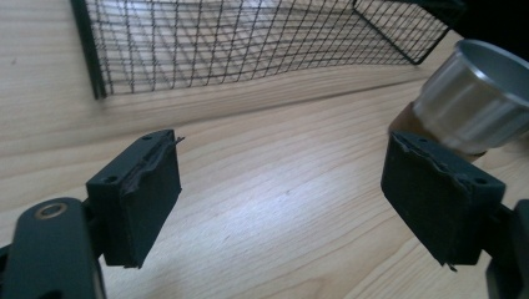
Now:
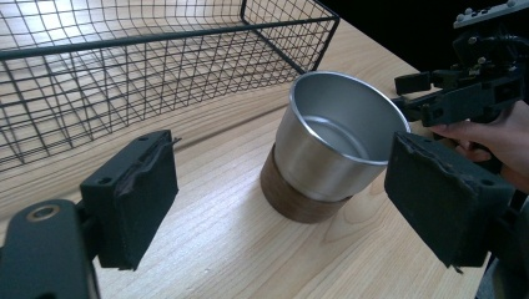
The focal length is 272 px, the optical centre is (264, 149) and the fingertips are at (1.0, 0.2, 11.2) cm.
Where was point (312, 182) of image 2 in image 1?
[458, 127]
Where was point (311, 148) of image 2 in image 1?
[472, 93]
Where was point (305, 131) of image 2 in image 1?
[473, 78]
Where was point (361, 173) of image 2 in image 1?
[510, 122]
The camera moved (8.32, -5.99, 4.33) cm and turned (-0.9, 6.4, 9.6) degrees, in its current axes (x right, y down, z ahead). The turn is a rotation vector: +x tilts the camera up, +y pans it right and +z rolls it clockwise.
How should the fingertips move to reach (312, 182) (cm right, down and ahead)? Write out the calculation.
In image 1: (458, 127)
Lens distortion: small
Without the rotation = (458, 127) rotated by (0.9, -6.4, -9.6) degrees = (410, 97)
Shift in x = 410 - 312 = 98 px
Pixels from centre = 410 - 264 = 146 px
Depth = (focal length * move right - pixels from centre * move ahead) / shift = (272 * 8.32 - 146 * 4.33) / 98 = (2263.04 - 632.18) / 98 = 1630.86 / 98 = 16.6 cm
Right of the camera = (x - centre x) * depth / focal length = (312 - 264) * 16.6 / 272 = 2.9 cm
Down from the camera = (y - centre y) * depth / focal length = (182 - 149) * 16.6 / 272 = 2.0 cm
From the fingertips = (right, down, depth) - fingertips = (2.9, 2.0, 16.6) - (1.0, 0.2, 11.2) = (1.9, 1.8, 5.4) cm
Between the fingers? no
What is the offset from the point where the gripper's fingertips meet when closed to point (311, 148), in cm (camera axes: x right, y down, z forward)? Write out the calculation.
In image 1: (472, 93)
Lens distortion: small
Without the rotation = (472, 93) rotated by (0.9, -6.4, -9.6) degrees = (417, 63)
Shift in x = 417 - 311 = 106 px
Pixels from centre = 417 - 264 = 153 px
Depth = (focal length * move right - pixels from centre * move ahead) / shift = (272 * 8.32 - 153 * 4.33) / 106 = (2263.04 - 662.49) / 106 = 1600.55 / 106 = 15.1 cm
Right of the camera = (x - centre x) * depth / focal length = (311 - 264) * 15.1 / 272 = 2.6 cm
Down from the camera = (y - centre y) * depth / focal length = (148 - 149) * 15.1 / 272 = -0.1 cm
From the fingertips = (right, down, depth) - fingertips = (2.6, -0.1, 15.1) - (1.0, 0.2, 11.2) = (1.6, -0.3, 3.9) cm
Between the fingers? no
